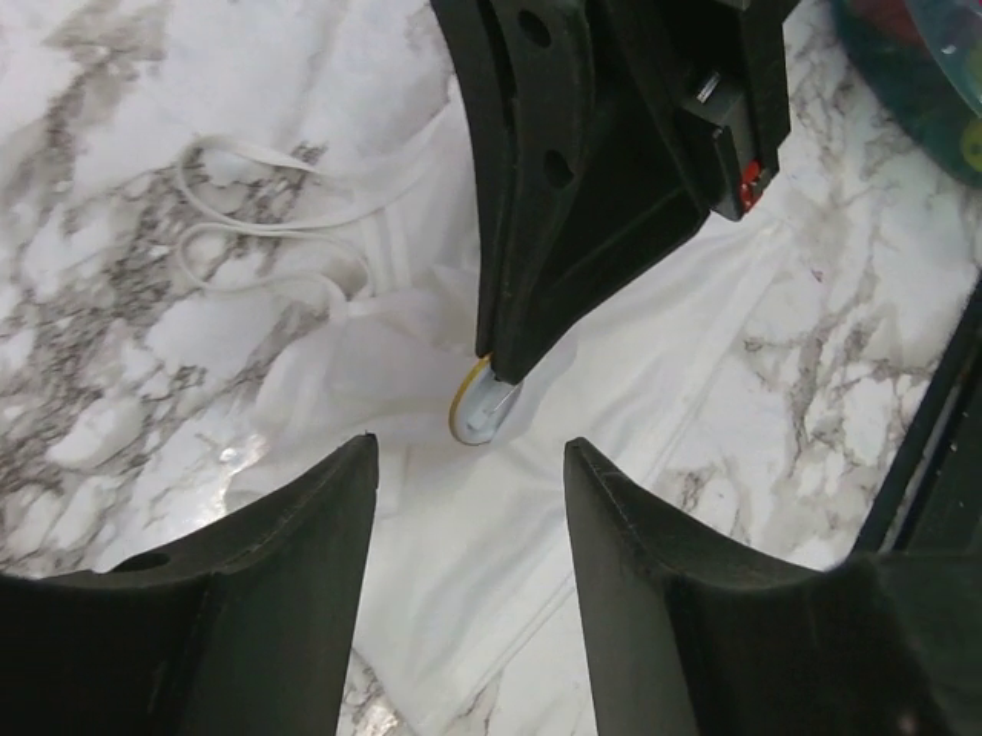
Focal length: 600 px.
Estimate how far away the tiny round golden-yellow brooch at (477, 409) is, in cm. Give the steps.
True span ≈ 2.5 cm
Edges: (458, 441), (496, 380)
Apparent span = √((496 − 458)² + (441 − 380)²) = 72 px
Distance = focal length × true span / apparent span = 600 × 2.5 / 72 = 20.8 cm
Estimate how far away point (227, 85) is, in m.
0.28
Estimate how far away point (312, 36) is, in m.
0.30
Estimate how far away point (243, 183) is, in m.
0.28
